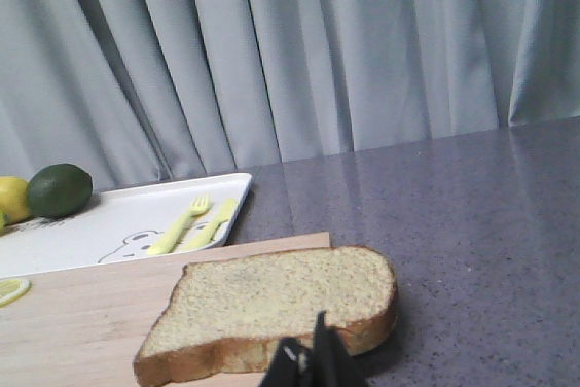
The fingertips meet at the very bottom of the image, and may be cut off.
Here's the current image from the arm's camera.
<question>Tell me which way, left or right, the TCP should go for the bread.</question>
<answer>left</answer>
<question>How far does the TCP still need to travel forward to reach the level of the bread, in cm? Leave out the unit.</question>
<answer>15.2</answer>
